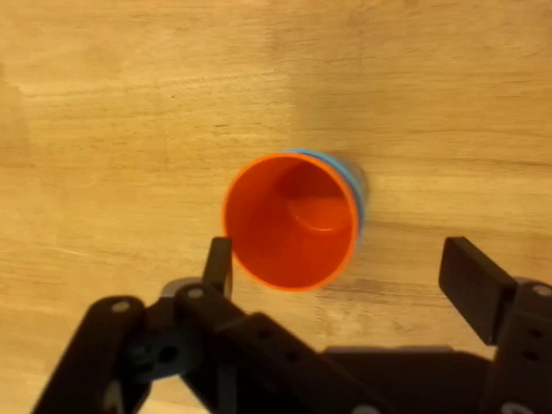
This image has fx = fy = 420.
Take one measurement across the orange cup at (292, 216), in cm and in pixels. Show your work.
True size: about 8.5 cm
Endpoints: (282, 289), (302, 149)
Size in the image = sqrt((302 - 282)^2 + (289 - 149)^2) = 141 px
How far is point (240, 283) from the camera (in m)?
0.363
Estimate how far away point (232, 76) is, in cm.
32.7
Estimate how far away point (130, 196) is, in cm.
37.9
